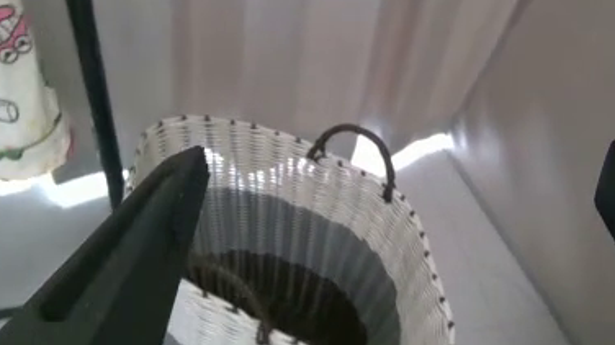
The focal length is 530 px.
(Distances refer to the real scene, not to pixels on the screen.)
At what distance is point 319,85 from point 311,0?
0.26 metres

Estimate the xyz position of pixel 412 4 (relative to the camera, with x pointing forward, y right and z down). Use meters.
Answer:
(1.257, 0.259, -0.410)

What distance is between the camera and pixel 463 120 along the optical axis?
1478 mm

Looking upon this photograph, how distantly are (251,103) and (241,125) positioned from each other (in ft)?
1.92

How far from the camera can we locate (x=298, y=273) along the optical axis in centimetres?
100.6

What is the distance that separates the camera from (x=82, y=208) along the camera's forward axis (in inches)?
48.41

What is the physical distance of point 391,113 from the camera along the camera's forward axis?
1536mm

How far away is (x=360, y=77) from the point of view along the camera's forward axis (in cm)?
141.7

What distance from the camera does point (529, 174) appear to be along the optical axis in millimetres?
1255

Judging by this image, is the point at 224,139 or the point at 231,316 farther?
the point at 224,139

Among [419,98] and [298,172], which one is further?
[419,98]

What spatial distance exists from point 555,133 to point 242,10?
775mm

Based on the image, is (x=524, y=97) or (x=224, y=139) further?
(x=524, y=97)

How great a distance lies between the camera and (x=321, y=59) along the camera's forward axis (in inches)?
53.55

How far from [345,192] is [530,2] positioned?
2.542 feet

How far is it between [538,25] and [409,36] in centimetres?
31.8

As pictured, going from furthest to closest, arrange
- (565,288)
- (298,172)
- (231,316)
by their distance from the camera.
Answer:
1. (565,288)
2. (298,172)
3. (231,316)

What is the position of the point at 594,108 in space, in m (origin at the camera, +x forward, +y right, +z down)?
(1.082, 0.626, -0.140)

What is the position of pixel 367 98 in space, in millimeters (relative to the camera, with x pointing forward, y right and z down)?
(1478, 173, -208)

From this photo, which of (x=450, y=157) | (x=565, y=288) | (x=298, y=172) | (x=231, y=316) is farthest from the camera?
(x=450, y=157)

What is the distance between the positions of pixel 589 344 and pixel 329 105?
2.901 feet

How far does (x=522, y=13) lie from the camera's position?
1263 mm

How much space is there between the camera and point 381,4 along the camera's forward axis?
1.25 meters
